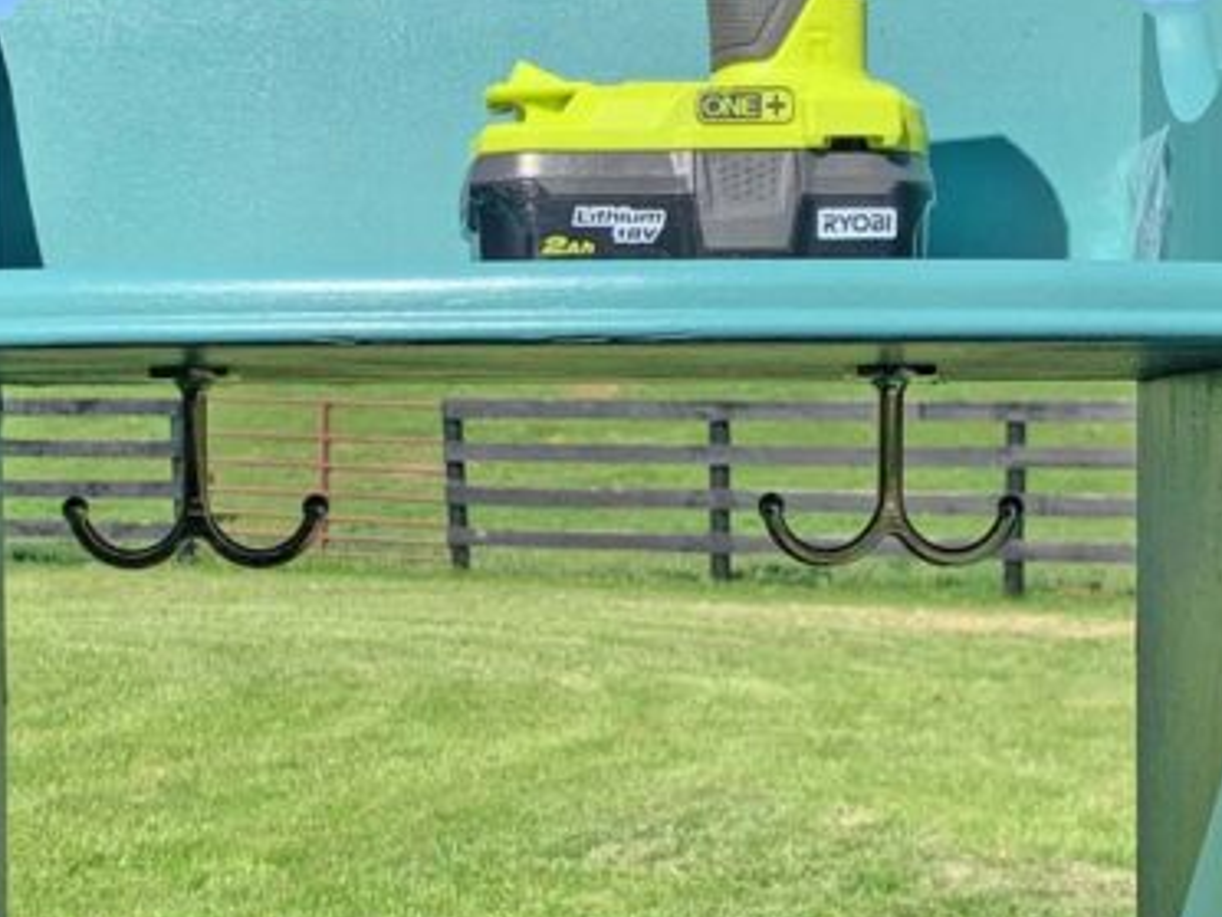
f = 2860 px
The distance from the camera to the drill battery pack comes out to 71.0 centimeters.
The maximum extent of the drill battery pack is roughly 11.6 centimeters.
